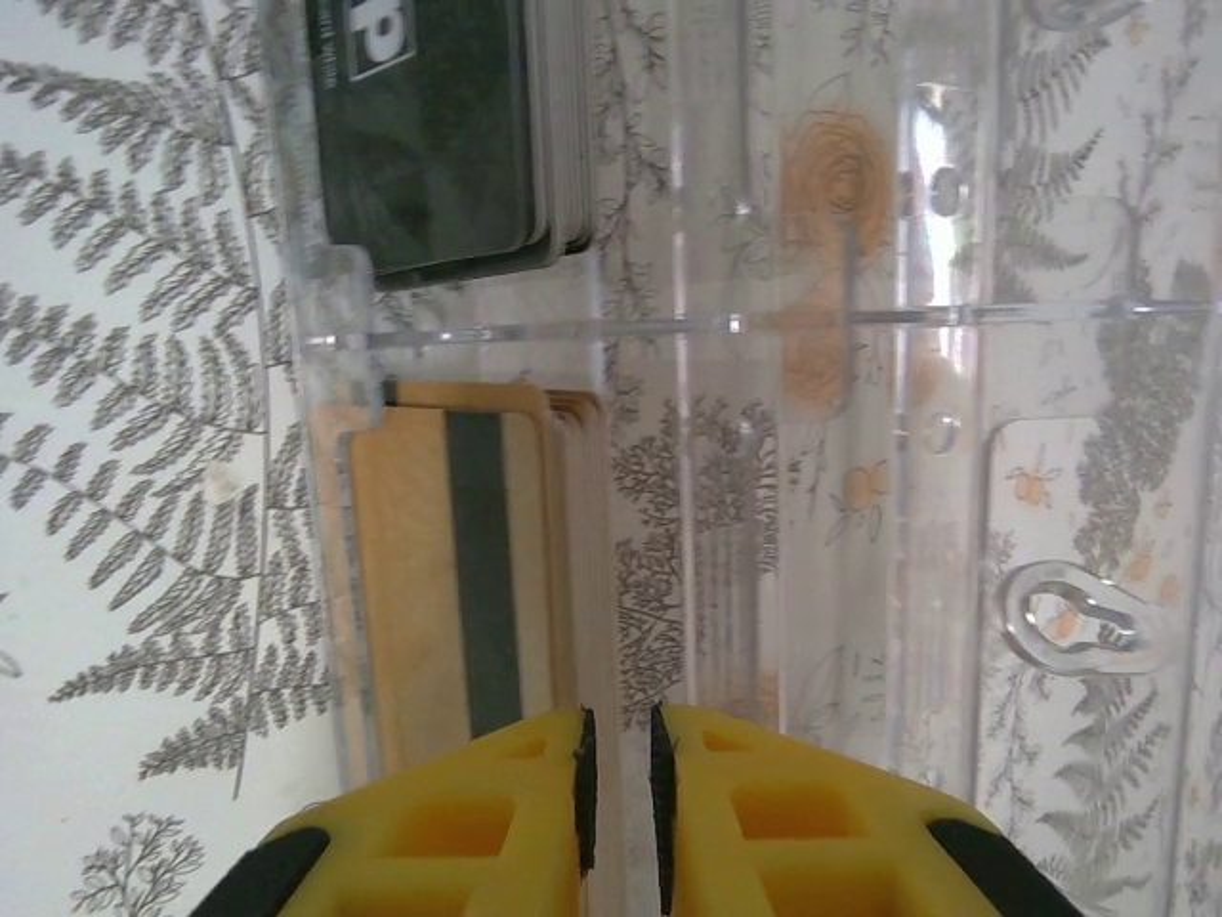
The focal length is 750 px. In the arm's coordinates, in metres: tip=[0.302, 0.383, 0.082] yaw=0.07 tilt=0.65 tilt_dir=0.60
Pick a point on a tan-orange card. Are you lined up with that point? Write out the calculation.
Tan-orange card: at (449, 574)
Where the gripper would land, going straight down: (571, 701)
Gap right in the image ≈ -0.007 m
Gap up in the image ≈ 0.014 m
Image right, in the arm's axes = (cos(yaw), sin(yaw)) = (cos(0.07), sin(0.07)) = (0.998, 0.070)
Image up, in the arm's axes = (-sin(yaw), cos(yaw)) = (-0.070, 0.998)
Move = gap right × image right + gap up × image up = -0.007 × (0.998, 0.070) + 0.014 × (-0.070, 0.998) = (-0.008, 0.013) m
New position = tip + move = (0.302, 0.383) + (-0.008, 0.013) = (0.294, 0.396) m
Distance to move = √((-0.008)² + 0.013²) = 0.015 m
Lined up (within 0.02 m)? 0.015 < 0.02, so yes
